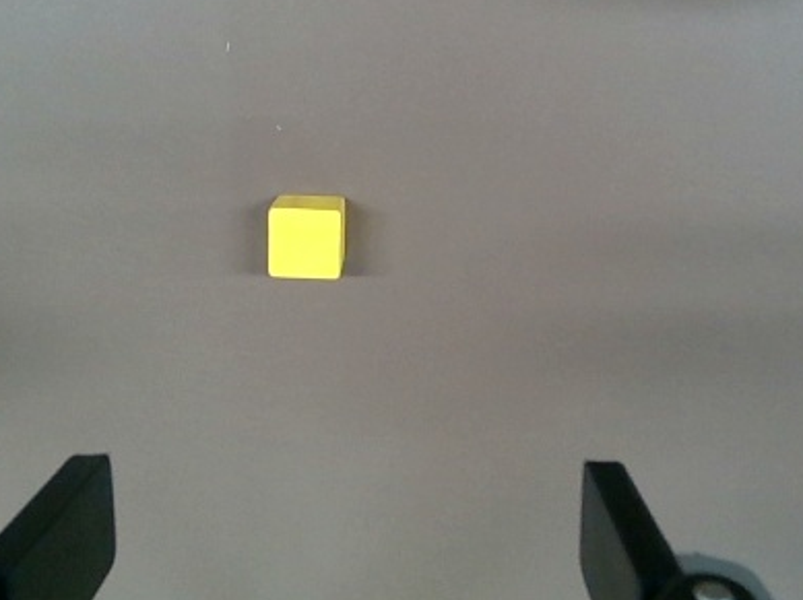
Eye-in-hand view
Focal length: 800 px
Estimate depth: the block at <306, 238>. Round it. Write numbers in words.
Fifty-five centimetres.

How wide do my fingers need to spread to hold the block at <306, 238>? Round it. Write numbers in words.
Five centimetres.

